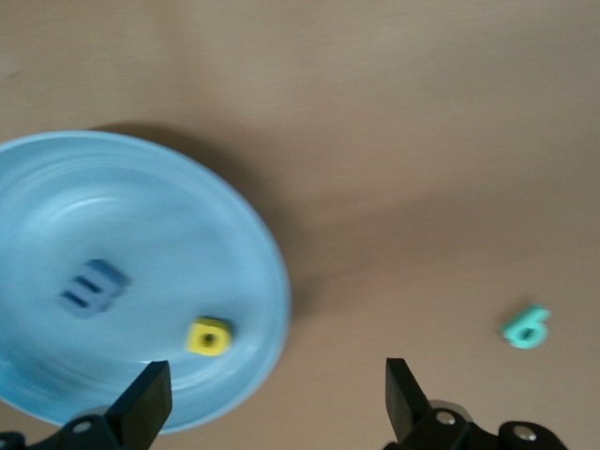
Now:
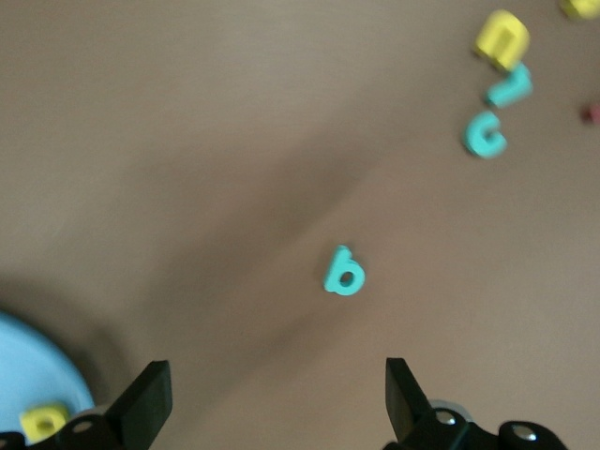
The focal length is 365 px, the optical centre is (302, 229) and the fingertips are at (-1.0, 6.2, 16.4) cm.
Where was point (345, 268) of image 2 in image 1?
[530, 325]
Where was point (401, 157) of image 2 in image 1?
out of view
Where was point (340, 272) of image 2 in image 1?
[524, 327]
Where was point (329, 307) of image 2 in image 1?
[500, 352]
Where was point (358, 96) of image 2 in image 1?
out of view
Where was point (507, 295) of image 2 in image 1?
out of view
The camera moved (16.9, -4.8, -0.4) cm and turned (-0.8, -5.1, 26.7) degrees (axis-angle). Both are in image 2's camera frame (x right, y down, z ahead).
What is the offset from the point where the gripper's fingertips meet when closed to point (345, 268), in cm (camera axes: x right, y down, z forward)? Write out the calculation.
In image 1: (530, 325)
Lens distortion: small
Without the rotation = (530, 325) rotated by (0.8, 5.1, -26.7) degrees = (596, 198)
Disparity in x = 596 − 345 = 251 px
Pixels from centre = 596 − 302 = 294 px
Depth = (focal length × move right − pixels from centre × move ahead) ÷ disparity = (365 × 16.9 − 294 × (-0.4)) ÷ 251 = (6168.5 − (-117.6)) ÷ 251 = 6286.1 ÷ 251 = 25.0 cm
Right of the camera = (x − centre x) × depth ÷ focal length = (345 − 302) × 25.0 ÷ 365 = 2.9 cm
Down from the camera = (y − centre y) × depth ÷ focal length = (268 − 229) × 25.0 ÷ 365 = 2.7 cm
Offset = (right, down, depth) − fingertips = (2.9, 2.7, 25.0) − (-1.0, 6.2, 16.4) = (3.9, -3.5, 8.6) cm
Between the fingers? no
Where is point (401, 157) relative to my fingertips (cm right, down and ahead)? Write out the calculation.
In image 1: out of view, so can't triangulate
Estimated depth ≈ 23.0 cm
Right of the camera = (x − centre x) × depth ÷ focal length = (401 − 302) × 23.0 ÷ 365 = 6.2 cm
Down from the camera = (y − centre y) × depth ÷ focal length = (157 − 229) × 23.0 ÷ 365 = -4.5 cm
Offset = (right, down, depth) − fingertips = (6.2, -4.5, 23.0) − (-1.0, 6.2, 16.4) = (7.2, -10.7, 6.6) cm
Between the fingers? no
